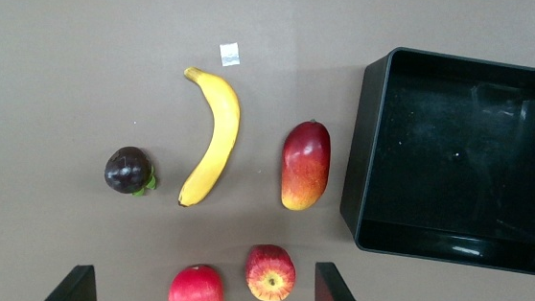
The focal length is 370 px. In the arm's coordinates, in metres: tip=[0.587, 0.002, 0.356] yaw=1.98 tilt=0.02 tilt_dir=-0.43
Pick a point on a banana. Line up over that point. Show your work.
Banana: pixel (214, 137)
Where the gripper would land: (227, 153)
Offset right in the picture ~ -0.017 m
Offset up in the picture ~ 0.021 m
Picture right, in the arm's axes = (cos(yaw), sin(yaw)) = (cos(1.98), sin(1.98)) = (-0.398, 0.917)
Picture up, in the arm's axes = (-sin(yaw), cos(yaw)) = (-0.917, -0.398)
Move = offset right * picture right + offset up * picture up = -0.017 * (-0.398, 0.917) + 0.021 * (-0.917, -0.398) = (-0.012, -0.024) m
Goal = tip + move = (0.587, 0.002) + (-0.012, -0.024) = (0.575, -0.022) m
Distance to move = sqrt((-0.012)**2 + (-0.024)**2) = 0.027 m
Lined up before the move (within 0.02 m)? 0.027 >= 0.02, so no
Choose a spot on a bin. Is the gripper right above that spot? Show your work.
Bin: pixel (362, 137)
Where the gripper would land: (227, 153)
Offset right in the picture ~ 0.174 m
Offset up in the picture ~ 0.021 m
Picture right, in the arm's axes = (cos(yaw), sin(yaw)) = (cos(1.98), sin(1.98)) = (-0.398, 0.917)
Picture up, in the arm's axes = (-sin(yaw), cos(yaw)) = (-0.917, -0.398)
Move = offset right * picture right + offset up * picture up = 0.174 * (-0.398, 0.917) + 0.021 * (-0.917, -0.398) = (-0.089, 0.151) m
Goal = tip + move = (0.587, 0.002) + (-0.089, 0.151) = (0.498, 0.153) m
Distance to move = sqrt((-0.089)**2 + 0.151**2) = 0.175 m
Lined up (within 0.02 m)? 0.175 >= 0.02, so no
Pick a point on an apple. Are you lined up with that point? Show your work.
Apple: pixel (270, 272)
Where the gripper would land: (227, 153)
Offset right in the picture ~ 0.054 m
Offset up in the picture ~ -0.151 m
Picture right, in the arm's axes = (cos(yaw), sin(yaw)) = (cos(1.98), sin(1.98)) = (-0.398, 0.917)
Picture up, in the arm's axes = (-sin(yaw), cos(yaw)) = (-0.917, -0.398)
Move = offset right * picture right + offset up * picture up = 0.054 * (-0.398, 0.917) + (-0.151) * (-0.917, -0.398) = (0.117, 0.110) m
Goal = tip + move = (0.587, 0.002) + (0.117, 0.110) = (0.704, 0.112) m
Distance to move = sqrt(0.117**2 + 0.110**2) = 0.161 m
Lined up (within 0.02 m)? 0.161 >= 0.02, so no
